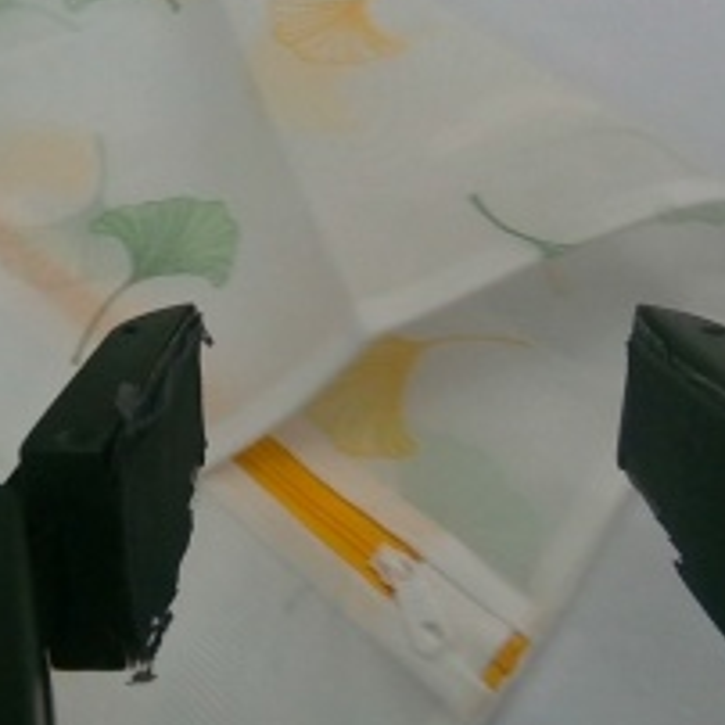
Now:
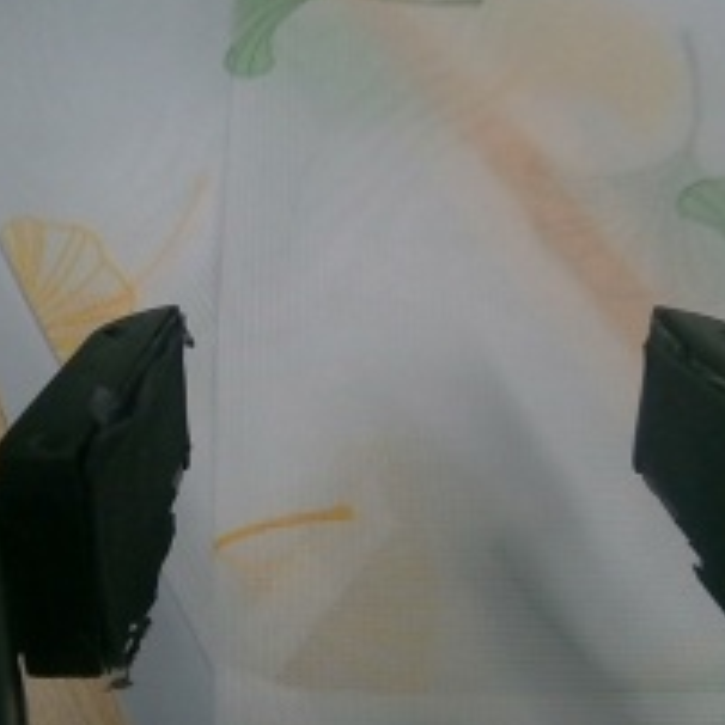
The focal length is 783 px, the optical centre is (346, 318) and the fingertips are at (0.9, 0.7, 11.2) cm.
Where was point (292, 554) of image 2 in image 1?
out of view
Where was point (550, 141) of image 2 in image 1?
[12, 214]
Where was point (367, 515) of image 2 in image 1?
out of view
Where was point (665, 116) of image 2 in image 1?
[83, 183]
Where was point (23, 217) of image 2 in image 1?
out of view
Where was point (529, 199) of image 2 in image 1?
out of view
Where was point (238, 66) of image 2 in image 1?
out of view
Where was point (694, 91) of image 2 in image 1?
[102, 166]
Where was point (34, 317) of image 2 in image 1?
out of view
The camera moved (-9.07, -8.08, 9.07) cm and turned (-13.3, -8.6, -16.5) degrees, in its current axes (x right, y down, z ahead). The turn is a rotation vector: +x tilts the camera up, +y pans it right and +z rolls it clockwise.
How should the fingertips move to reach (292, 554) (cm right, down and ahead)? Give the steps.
Same point in image 1: out of view, so can't triangulate
Depth by eye ≈ 13.2 cm
Right of the camera = (x - centre x) × depth / focal length = (292 - 346) × 13.2 / 783 = -0.9 cm
Down from the camera = (y - centre y) × depth / focal length = (554 - 318) × 13.2 / 783 = 4.0 cm
Offset = (right, down, depth) - fingertips = (-0.9, 4.0, 13.2) - (0.9, 0.7, 11.2) = (-1.8, 3.3, 2.0) cm
Between the fingers? no
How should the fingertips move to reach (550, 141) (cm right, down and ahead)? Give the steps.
Same point in image 1: (12, 214)
Lens distortion: small
With the camera's turn undone = (12, 214) rotated by (13.3, 8.6, 16.5) degrees = (194, -47)
Parallax in x = 194 - 550 = -356 px
Pixels from centre = 194 - 346 = -152 px
Depth = (focal length × move right - pixels from centre × move ahead) / parallax = (783 × (-9.07) - (-152) × 9.07) / (-356) = (-7101.81 - (-1378.64)) / (-356) = -5723.17 / (-356) = 16.1 cm
Right of the camera = (x - centre x) × depth / focal length = (550 - 346) × 16.1 / 783 = 4.2 cm
Down from the camera = (y - centre y) × depth / focal length = (141 - 318) × 16.1 / 783 = -3.6 cm
Offset = (right, down, depth) - fingertips = (4.2, -3.6, 16.1) - (0.9, 0.7, 11.2) = (3.3, -4.3, 4.9) cm
Between the fingers? no
